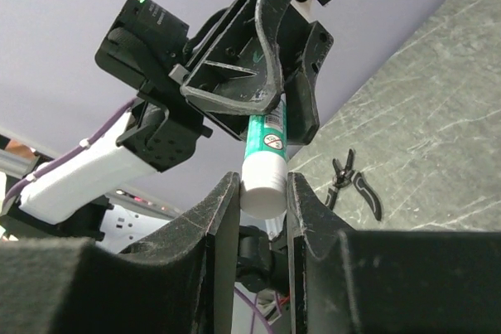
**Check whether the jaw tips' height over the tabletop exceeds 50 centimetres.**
No

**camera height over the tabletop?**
44.6 centimetres

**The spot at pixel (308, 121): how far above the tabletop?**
35.1 centimetres

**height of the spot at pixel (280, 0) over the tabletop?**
37.0 centimetres

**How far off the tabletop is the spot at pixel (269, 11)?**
37.6 centimetres

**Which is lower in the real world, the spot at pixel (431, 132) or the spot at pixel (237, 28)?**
The spot at pixel (431, 132)

